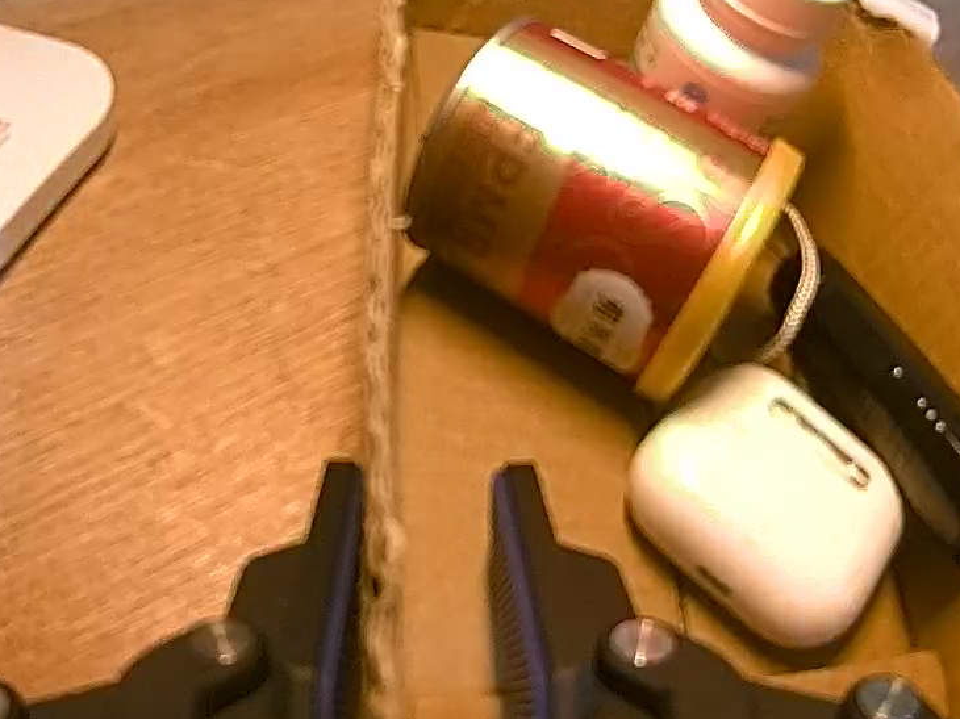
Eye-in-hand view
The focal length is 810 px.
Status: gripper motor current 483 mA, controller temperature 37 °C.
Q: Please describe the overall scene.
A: A cardboard box containing a gold-and-red can with a yellow rim, a white earbud case, a dark elongated device and a pinkish-white container stands on a wood-grain surface. The two dark jaws of a gripper extend from the bottom of the view, on either side of the box's edge. Part of a white object with a rounded corner is visible on the surface to the left.
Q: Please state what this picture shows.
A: The picture shows a gripper positioned over the edge of a cardboard box that holds a can, a white earbud case and several other items.
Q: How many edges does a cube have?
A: Twelve edges
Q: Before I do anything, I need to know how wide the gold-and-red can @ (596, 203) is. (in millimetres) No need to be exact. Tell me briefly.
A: Around 62 mm, I'd say.
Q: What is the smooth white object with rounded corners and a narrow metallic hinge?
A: An earbud charging case
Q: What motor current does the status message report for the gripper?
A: 483 mA
